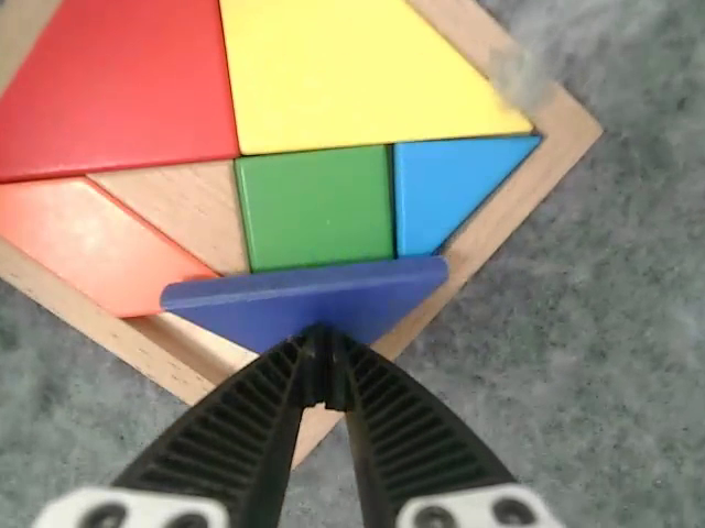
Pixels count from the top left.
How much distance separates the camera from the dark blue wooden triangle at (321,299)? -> Approximately 0.118 m.
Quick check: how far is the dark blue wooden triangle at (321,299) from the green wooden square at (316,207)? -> Approximately 0.022 m.
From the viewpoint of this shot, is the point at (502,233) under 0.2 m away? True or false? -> True.
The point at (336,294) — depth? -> Approximately 0.118 m.
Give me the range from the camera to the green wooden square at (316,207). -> Approximately 0.120 m.
